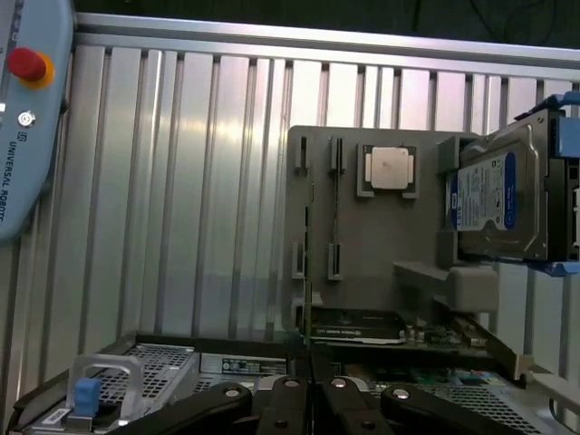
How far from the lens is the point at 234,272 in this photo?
1.248 feet

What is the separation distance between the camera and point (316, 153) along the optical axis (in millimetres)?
379

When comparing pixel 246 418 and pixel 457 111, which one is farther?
pixel 457 111

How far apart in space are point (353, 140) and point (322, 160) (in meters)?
0.041

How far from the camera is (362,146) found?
370 millimetres

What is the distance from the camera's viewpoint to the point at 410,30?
1252 millimetres

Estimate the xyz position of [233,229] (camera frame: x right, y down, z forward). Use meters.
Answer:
(-0.060, 0.009, 0.382)

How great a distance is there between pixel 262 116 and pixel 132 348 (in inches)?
10.88

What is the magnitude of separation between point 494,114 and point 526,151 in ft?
0.555

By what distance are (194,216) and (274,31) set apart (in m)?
0.221

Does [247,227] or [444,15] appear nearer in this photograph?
[247,227]

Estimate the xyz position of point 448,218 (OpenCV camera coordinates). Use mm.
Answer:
(162, -3, 363)

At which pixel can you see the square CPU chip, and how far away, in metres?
(389,169), 0.365 metres

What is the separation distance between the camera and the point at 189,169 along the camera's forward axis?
1.259ft

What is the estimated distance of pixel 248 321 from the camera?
378mm

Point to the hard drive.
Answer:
(497, 190)

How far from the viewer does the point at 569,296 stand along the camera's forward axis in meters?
0.384

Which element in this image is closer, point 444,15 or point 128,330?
point 128,330

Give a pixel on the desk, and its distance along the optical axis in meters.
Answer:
(180, 180), 0.383 meters

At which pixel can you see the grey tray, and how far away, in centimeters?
[376, 240], 37.5 centimeters

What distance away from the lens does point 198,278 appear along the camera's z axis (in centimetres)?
37.9
